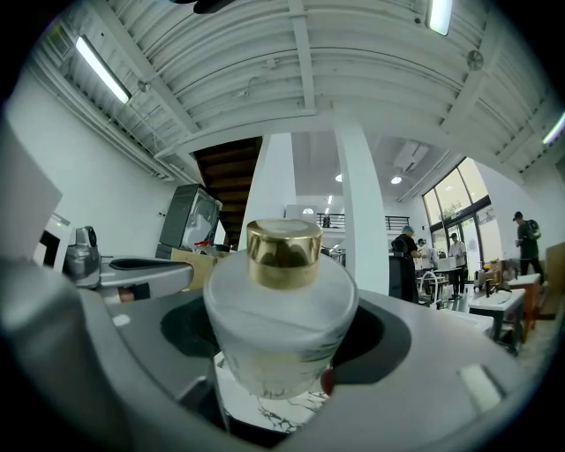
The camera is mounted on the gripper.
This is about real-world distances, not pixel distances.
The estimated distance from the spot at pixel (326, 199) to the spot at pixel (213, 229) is 5.7m.
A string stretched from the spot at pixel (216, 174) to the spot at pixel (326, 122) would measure 2.0m.
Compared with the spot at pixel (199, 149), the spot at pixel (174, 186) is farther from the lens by 1.0m.
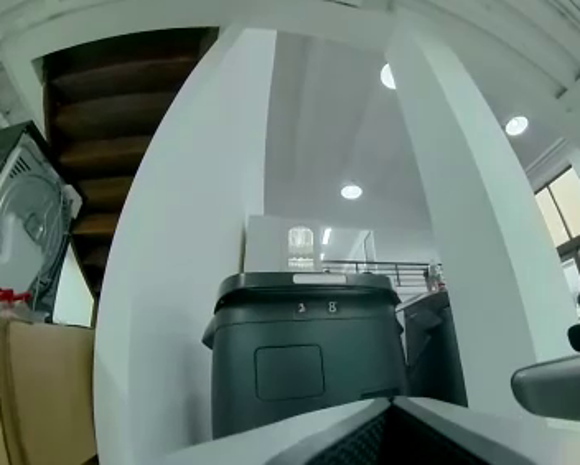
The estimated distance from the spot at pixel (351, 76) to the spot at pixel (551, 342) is 4.9m.
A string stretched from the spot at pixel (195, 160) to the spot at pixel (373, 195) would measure 5.6m.
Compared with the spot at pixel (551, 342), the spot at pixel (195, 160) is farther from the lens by 0.6m.
